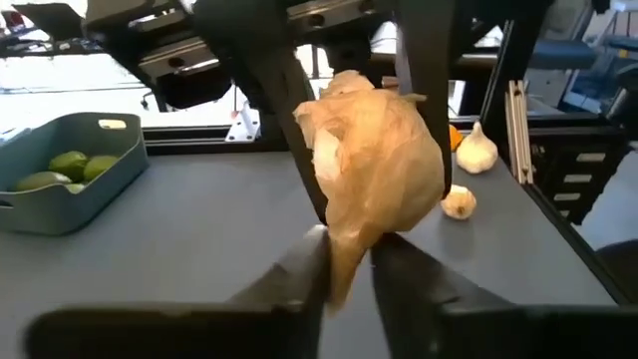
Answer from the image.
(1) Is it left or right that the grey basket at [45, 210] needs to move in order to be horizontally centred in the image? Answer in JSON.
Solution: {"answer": "right"}
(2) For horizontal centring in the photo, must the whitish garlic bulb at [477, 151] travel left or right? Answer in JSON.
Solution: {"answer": "left"}
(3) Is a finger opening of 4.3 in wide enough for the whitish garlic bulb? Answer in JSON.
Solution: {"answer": true}
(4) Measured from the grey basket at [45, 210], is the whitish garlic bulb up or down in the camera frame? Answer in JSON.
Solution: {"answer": "up"}
